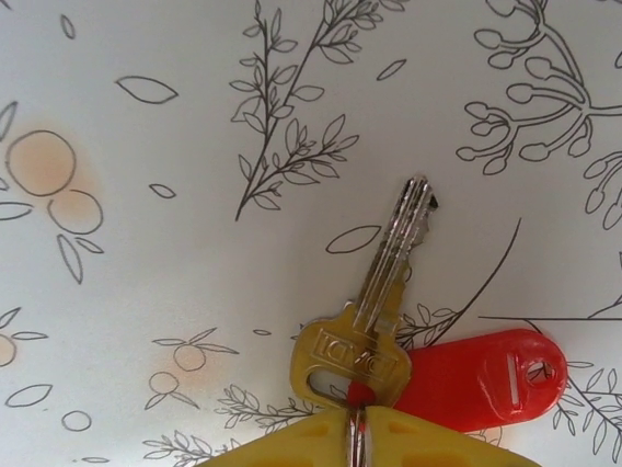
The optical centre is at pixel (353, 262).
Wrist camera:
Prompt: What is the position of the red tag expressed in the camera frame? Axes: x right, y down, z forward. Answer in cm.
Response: (2.6, 2.7, 9.4)

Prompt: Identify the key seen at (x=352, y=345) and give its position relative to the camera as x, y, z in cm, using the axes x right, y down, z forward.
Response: (0.0, 1.7, 9.0)

